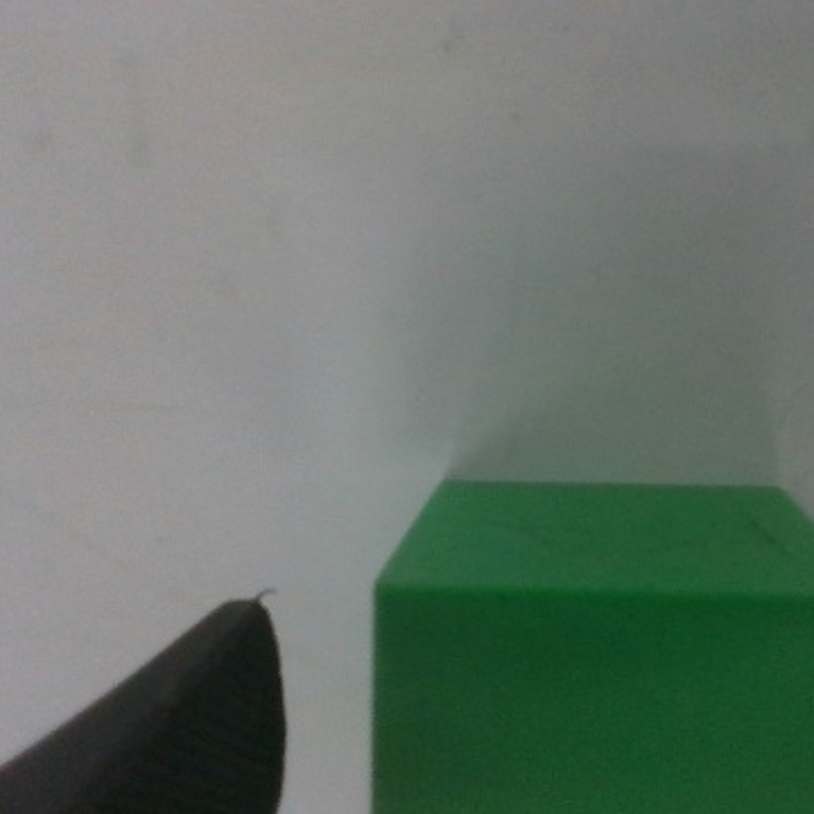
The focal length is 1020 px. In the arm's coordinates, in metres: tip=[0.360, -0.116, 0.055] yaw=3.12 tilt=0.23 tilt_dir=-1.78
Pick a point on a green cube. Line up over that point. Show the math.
Green cube: pixel (625, 659)
Going straight down, the gripper lands at: (589, 674)
Error right in the image ≈ 0.003 m
Error up in the image ≈ 0.006 m
Image right, in the arm's axes = (cos(yaw), sin(yaw)) = (cos(3.12), sin(3.12)) = (-1.000, 0.022)
Image up, in the arm's axes = (-sin(yaw), cos(yaw)) = (-0.022, -1.000)
Move = error right · image right + error up · image up = 0.003 · (-1.000, 0.022) + 0.006 · (-0.022, -1.000) = (-0.003, -0.006) m
New position = tip + move = (0.360, -0.116) + (-0.003, -0.006) = (0.357, -0.122) m
Length of the move = √((-0.003)² + (-0.006)²) = 0.007 m
Lined up before moving (within 0.02 m)? 0.007 < 0.02, so yes
